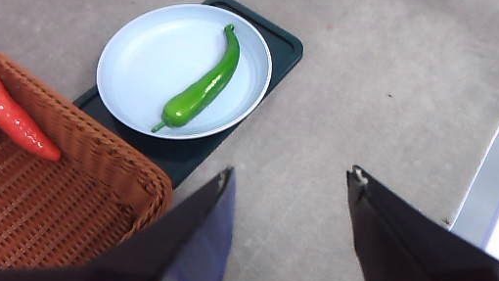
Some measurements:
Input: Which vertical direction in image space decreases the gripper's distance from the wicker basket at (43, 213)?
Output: down
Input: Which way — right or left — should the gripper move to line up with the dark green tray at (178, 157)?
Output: left
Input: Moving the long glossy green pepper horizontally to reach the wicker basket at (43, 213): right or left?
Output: left
